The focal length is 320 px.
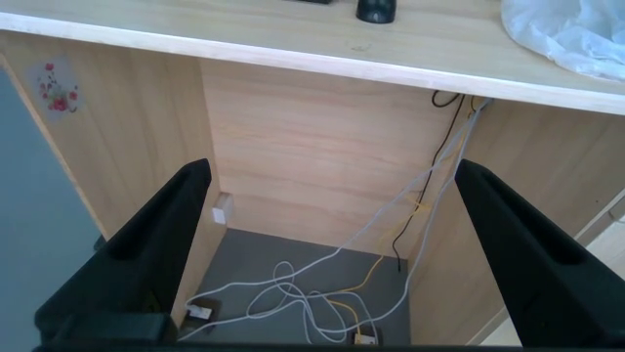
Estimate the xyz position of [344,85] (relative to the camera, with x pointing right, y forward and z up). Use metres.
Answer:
(0.086, 0.838, 0.249)

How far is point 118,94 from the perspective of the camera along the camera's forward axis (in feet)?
1.882

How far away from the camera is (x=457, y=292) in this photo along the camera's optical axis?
78.2 centimetres

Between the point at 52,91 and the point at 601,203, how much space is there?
76.5 cm

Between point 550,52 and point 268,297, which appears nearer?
point 550,52

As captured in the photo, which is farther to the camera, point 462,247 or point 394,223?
point 394,223

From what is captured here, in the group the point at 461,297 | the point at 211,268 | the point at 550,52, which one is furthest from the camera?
the point at 211,268

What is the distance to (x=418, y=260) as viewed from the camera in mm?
1108

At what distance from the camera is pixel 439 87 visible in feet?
0.972

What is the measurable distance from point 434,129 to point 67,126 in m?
0.814

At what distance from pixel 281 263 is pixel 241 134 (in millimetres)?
533

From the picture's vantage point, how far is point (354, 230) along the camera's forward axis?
3.961ft

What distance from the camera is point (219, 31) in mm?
333

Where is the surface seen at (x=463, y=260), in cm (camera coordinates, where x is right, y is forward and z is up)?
(36.9, 77.7, -19.2)

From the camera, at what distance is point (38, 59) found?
42.5 centimetres

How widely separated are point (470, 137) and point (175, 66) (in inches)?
29.26

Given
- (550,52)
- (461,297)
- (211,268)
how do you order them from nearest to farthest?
(550,52)
(461,297)
(211,268)

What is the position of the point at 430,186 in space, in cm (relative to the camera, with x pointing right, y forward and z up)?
(36.8, 99.6, -1.5)

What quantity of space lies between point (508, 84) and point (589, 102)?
0.074 m

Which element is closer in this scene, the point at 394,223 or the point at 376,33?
the point at 376,33

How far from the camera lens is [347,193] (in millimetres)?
1086

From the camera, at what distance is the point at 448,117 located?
85.2 centimetres

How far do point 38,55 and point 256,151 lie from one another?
62.3 cm
